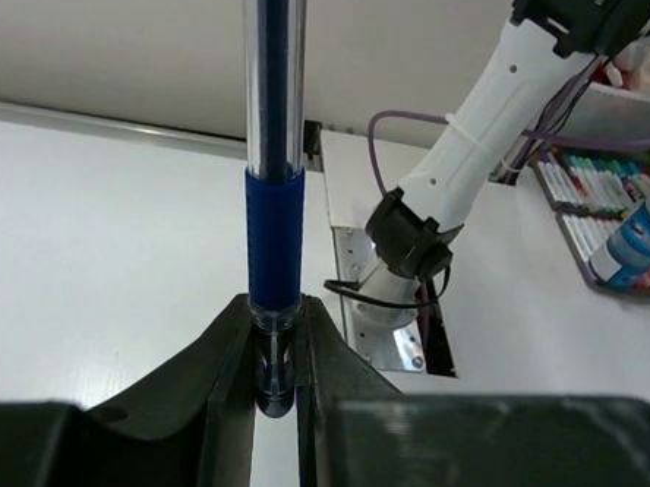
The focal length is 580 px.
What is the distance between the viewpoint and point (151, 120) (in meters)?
0.84

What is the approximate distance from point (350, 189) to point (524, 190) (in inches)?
12.00

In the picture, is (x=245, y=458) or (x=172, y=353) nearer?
(x=245, y=458)

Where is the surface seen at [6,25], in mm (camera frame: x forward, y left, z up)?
(711, 409, 280)

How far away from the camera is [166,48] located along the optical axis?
761 mm

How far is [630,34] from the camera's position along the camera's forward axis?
420 millimetres

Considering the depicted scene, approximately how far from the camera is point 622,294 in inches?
32.53

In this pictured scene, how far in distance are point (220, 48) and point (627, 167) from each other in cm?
72.9

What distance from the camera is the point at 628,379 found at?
28.41 inches

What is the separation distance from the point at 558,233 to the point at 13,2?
814 millimetres

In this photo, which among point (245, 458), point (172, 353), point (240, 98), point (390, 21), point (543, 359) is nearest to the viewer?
point (245, 458)

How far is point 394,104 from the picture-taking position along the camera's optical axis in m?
0.87

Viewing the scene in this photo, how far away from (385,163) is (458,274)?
21.3 cm

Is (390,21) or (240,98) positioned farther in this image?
(240,98)

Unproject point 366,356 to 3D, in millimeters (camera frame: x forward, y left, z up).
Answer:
(630, -45, -123)

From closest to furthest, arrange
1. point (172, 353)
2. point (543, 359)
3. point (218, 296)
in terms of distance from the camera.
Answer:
point (172, 353), point (218, 296), point (543, 359)

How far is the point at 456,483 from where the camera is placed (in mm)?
32

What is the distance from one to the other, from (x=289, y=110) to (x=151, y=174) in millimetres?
672

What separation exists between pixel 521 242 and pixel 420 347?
278 millimetres

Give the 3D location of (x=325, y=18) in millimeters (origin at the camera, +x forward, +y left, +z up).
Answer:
(751, -1, 297)

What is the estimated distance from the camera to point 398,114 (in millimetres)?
859

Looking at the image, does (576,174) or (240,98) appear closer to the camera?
(240,98)

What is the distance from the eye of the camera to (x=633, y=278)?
2.604ft
